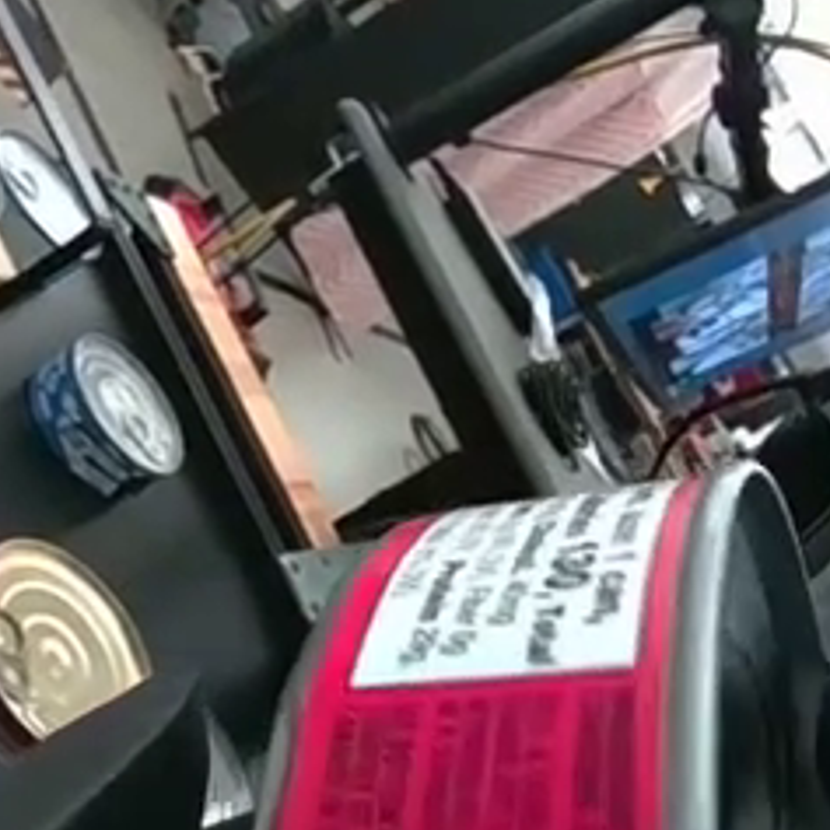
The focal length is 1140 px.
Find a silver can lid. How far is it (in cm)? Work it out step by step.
Pixel: (124, 397)
Edges: (95, 339), (162, 474)
Span in the image = √((162 − 95)² + (474 − 339)²) = 151 px
Actual span ≈ 8.3 cm
Depth = focal length × actual span ÷ span in the image = 1140 × 8.3 ÷ 151 = 62.7 cm
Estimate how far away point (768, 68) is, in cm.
114.2
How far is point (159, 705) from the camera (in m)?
0.096
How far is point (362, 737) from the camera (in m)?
0.091
